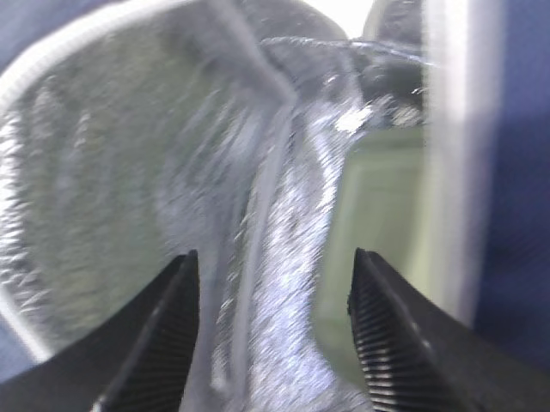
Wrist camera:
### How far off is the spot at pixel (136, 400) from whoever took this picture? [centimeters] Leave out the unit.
7.0

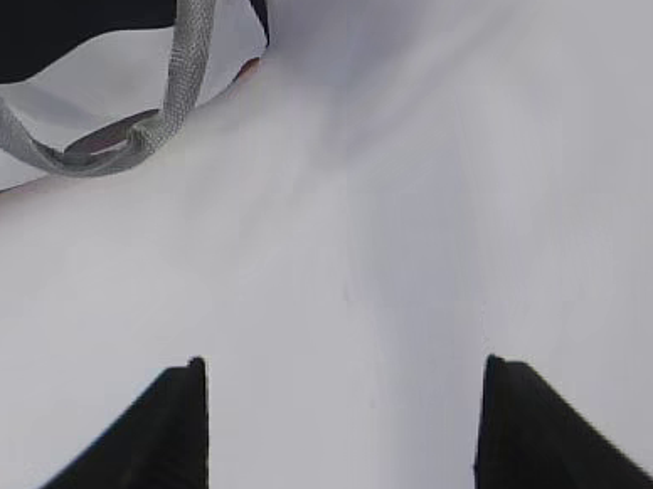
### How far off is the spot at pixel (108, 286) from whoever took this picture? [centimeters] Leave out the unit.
45.4

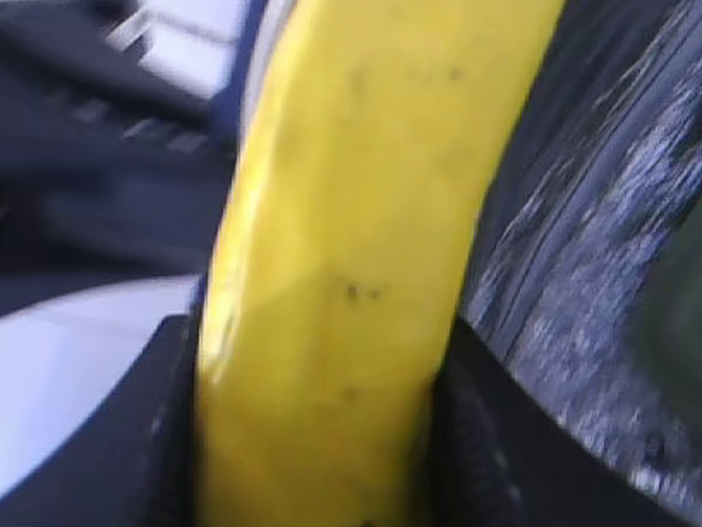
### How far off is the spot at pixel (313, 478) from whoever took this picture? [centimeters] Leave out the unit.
9.3

